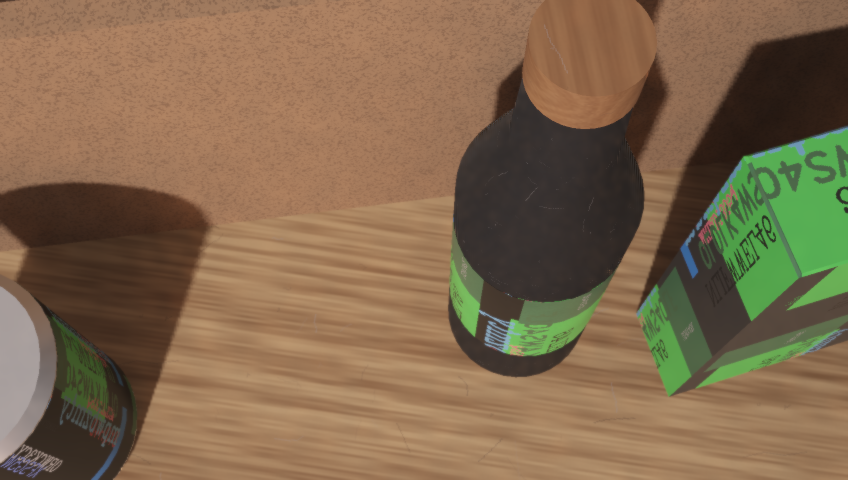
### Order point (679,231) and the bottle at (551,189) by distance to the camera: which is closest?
Comparing point (679,231) and the bottle at (551,189), the smaller distance from the camera belongs to the bottle at (551,189).

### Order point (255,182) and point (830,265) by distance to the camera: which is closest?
Comparing point (255,182) and point (830,265), the smaller distance from the camera belongs to point (830,265).

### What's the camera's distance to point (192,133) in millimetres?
Measured from the camera, point (192,133) is 389 millimetres away.

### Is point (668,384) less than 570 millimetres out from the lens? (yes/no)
yes

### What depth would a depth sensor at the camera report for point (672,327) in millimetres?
The depth of point (672,327) is 415 millimetres.

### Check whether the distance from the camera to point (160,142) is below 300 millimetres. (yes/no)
no

